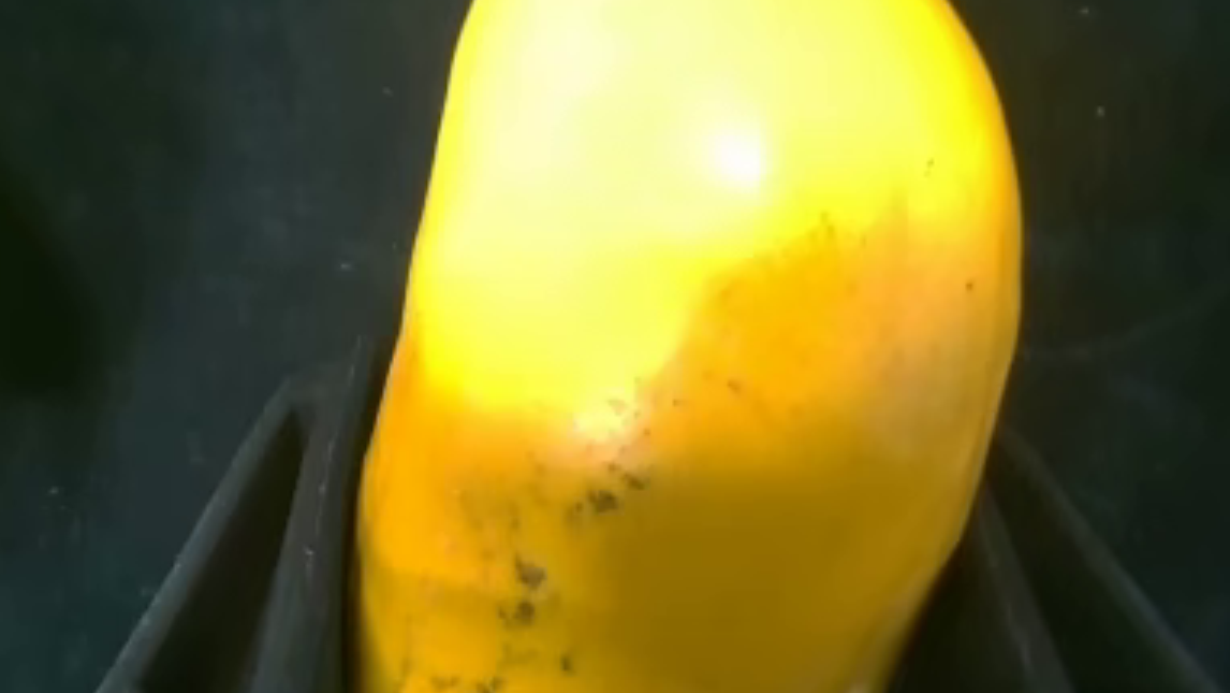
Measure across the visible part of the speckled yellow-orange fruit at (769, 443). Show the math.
Physical size ≈ 5.6 cm
Opposite edges: (395, 360), (976, 489)
Apparent size = √((976 - 395)² + (489 - 360)²) = 595 px
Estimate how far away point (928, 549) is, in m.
0.098
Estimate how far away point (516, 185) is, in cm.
8.8
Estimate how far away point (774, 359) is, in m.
0.084
